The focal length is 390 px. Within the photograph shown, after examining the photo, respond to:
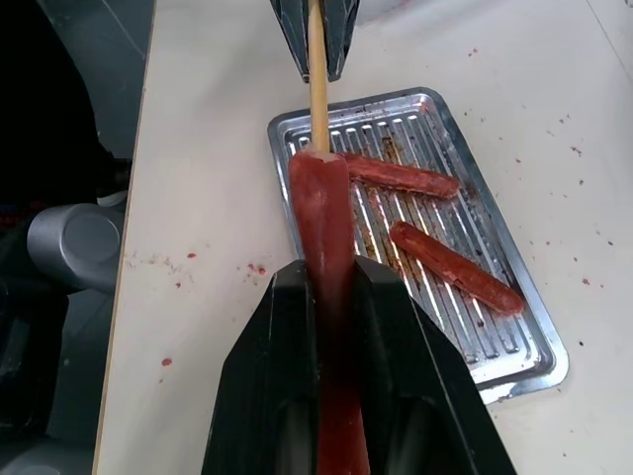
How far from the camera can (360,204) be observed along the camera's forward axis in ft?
0.886

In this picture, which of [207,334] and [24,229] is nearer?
[207,334]

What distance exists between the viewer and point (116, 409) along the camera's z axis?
225mm

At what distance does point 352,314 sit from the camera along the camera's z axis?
0.279 ft

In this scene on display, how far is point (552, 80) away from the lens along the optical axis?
1.032ft

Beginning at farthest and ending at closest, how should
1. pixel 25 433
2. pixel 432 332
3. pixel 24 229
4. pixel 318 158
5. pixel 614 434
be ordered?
1. pixel 24 229
2. pixel 25 433
3. pixel 614 434
4. pixel 318 158
5. pixel 432 332

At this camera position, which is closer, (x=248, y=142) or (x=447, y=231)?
(x=447, y=231)

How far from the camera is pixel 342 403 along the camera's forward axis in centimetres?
8.3

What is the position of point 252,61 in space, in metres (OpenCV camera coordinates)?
(-0.049, -0.150, 0.333)

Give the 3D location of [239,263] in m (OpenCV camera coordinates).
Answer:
(-0.047, 0.017, 0.260)

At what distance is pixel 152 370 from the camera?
23.4cm

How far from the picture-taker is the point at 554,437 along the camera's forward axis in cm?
21.0

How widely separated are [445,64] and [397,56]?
41mm

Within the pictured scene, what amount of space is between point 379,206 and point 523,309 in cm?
10.8

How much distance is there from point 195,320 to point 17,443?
8.93 inches

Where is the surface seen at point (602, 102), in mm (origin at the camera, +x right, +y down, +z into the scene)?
(228, -106, 303)

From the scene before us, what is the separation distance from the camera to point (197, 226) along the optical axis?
0.892 feet

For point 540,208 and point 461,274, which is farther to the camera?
point 540,208

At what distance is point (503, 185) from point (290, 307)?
0.252 metres

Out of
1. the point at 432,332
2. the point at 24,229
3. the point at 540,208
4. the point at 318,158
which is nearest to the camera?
the point at 432,332

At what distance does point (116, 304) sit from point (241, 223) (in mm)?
96

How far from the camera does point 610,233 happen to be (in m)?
0.257

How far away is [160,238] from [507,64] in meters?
0.309
